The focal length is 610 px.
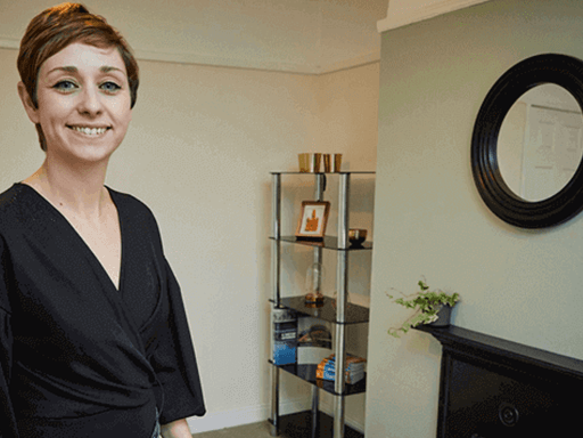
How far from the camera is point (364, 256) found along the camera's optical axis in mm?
3474

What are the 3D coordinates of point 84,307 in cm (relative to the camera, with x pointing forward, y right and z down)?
(100, -34, 15)

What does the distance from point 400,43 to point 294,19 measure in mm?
1285

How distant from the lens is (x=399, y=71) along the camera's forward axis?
8.80 ft

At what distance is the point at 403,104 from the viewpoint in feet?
8.74

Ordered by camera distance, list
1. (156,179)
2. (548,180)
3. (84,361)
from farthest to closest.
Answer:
(156,179), (548,180), (84,361)

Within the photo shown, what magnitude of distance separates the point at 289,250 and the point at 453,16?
73.3 inches

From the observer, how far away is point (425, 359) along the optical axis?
2575 millimetres

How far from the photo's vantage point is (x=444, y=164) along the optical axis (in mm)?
2476

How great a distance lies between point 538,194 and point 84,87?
63.5 inches

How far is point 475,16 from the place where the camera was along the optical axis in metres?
2.33

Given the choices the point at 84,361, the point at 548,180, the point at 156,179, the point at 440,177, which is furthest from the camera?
the point at 156,179

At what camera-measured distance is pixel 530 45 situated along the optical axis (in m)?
2.12

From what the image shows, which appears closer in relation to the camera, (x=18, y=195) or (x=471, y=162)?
(x=18, y=195)

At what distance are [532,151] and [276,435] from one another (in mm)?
2326

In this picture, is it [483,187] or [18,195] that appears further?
[483,187]

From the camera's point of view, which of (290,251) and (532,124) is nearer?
(532,124)

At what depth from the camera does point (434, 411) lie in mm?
2530

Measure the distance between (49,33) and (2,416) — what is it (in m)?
0.62

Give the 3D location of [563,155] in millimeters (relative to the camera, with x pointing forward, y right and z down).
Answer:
(2023, 870, -203)

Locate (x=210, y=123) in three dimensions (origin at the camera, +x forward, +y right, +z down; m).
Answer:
(3.58, -0.48, -0.56)

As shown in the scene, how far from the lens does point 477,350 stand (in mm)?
2225

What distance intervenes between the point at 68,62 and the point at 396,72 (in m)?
1.94
